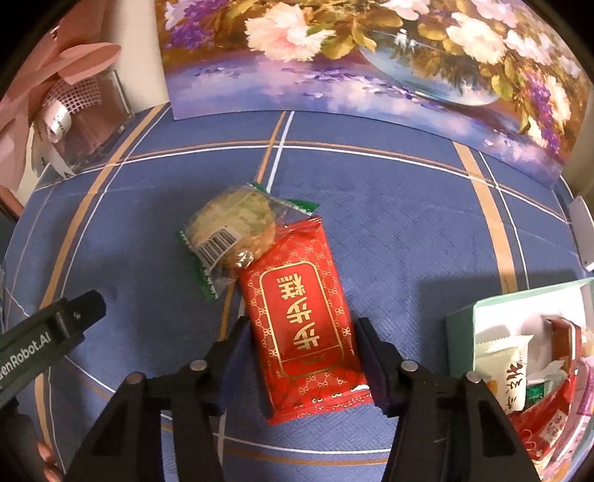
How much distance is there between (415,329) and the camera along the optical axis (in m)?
0.121

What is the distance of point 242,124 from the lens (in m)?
0.210

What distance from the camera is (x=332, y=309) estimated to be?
11.5 cm

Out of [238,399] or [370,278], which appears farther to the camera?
[370,278]

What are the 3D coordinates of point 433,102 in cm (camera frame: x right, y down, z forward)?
(14.5, -17.4, 17.3)

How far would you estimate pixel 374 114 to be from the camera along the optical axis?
0.205 metres

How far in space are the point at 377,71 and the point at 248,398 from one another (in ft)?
0.968

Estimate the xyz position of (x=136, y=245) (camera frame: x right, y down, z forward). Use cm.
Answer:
(-13.2, -1.2, 14.9)

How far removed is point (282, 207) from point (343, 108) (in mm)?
168

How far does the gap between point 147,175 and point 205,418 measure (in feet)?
0.754

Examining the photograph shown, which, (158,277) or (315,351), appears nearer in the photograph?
(315,351)

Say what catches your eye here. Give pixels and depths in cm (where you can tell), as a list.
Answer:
- pale green box [464,334]: 9.7 cm
- clear green-edged cracker packet [234,234]
- blue tablecloth [408,230]: 15.0 cm
- flower painting [371,74]: 16.7 cm

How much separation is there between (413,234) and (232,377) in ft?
0.472

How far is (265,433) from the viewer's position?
98 millimetres

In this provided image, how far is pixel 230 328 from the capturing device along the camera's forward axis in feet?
0.408

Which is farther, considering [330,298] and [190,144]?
[190,144]

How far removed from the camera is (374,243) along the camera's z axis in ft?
0.477

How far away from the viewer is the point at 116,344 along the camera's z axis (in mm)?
116
